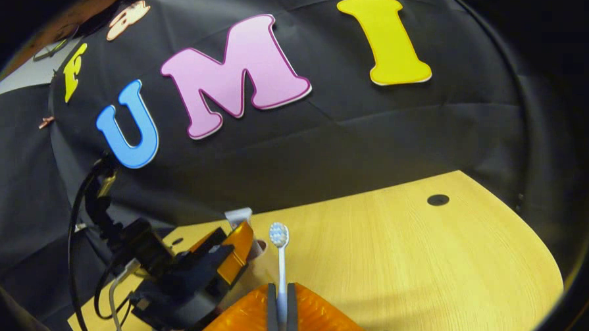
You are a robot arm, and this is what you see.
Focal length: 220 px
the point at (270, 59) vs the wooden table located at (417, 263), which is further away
The point at (270, 59).
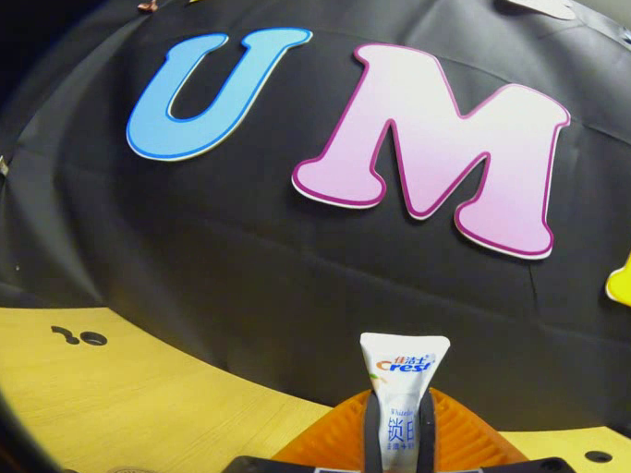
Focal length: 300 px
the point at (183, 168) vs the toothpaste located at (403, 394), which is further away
The point at (183, 168).
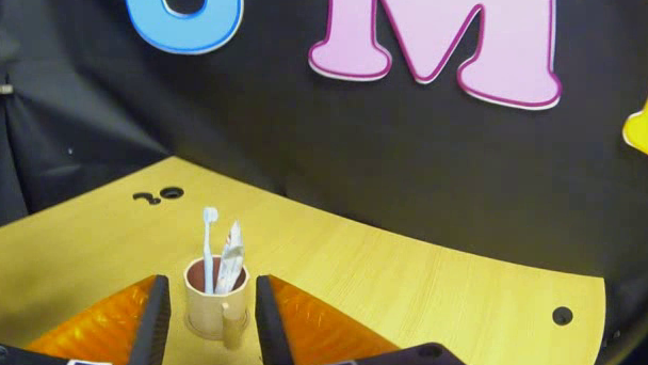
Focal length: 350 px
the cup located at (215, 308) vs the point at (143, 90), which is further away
The point at (143, 90).
